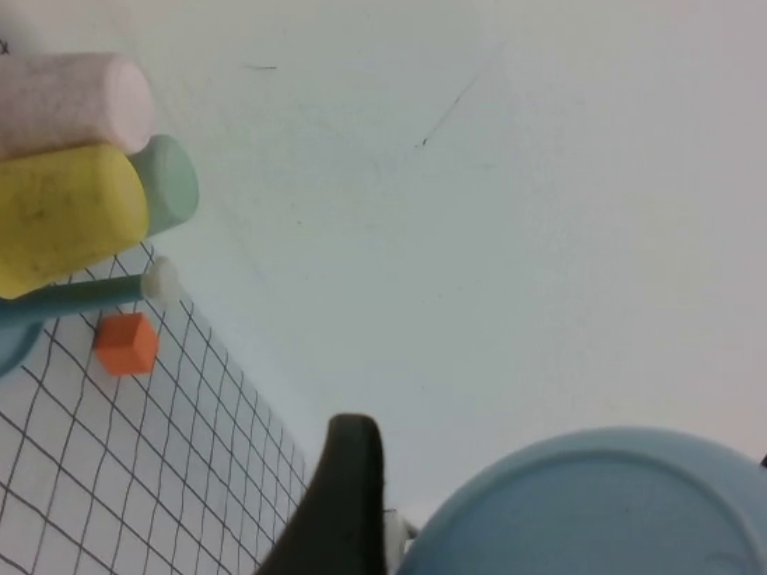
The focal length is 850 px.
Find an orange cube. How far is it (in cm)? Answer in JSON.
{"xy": [125, 344], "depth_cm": 72.8}
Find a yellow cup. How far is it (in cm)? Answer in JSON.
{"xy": [34, 218], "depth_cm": 49.0}
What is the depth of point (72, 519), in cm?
66.1
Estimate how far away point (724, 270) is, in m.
0.830
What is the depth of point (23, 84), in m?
0.535
